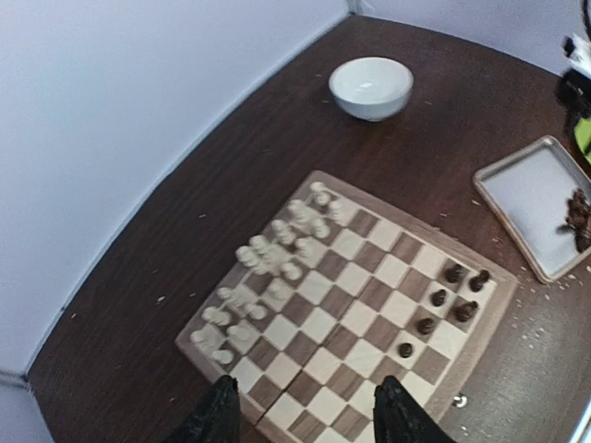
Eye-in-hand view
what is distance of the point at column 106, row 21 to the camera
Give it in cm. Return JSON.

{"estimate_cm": 32.1}

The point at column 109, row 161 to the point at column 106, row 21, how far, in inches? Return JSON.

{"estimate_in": 9.0}

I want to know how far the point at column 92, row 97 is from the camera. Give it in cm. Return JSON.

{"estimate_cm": 37.0}

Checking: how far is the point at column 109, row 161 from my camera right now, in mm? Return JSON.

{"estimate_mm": 446}

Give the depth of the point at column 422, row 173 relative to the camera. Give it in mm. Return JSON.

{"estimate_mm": 395}

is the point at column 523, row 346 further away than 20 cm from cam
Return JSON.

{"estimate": true}

